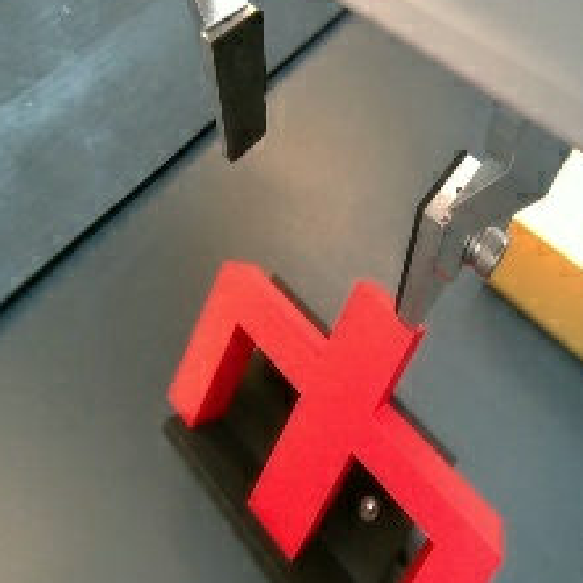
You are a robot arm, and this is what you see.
Is it the surface at (423, 444) or the surface at (547, 460) that's closer to the camera? -> surface at (423, 444)
Say the depth of the surface at (246, 162). Measure in cm. A rough figure will do. Leave out the unit. -> 34
How much further away from here is the surface at (114, 85) than the surface at (557, 294)? Measure in cm. A rough figure will do. Leave out the unit. -> 6
Work out how far the surface at (180, 352) is from the camera's viewpoint. Measure in cm. A rough figure will do. Leave out the unit. -> 27
Q: distance between the surface at (273, 528) and the surface at (246, 162)? Measure in cm. A rough figure will do. Leave out the unit. -> 22
camera to the surface at (273, 528) distance pls
Measure in cm. A rough figure will do. Leave out the unit. -> 20
